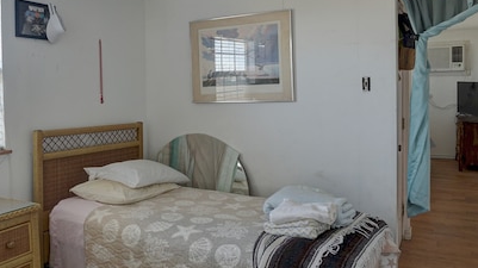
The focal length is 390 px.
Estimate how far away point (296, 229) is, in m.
2.084
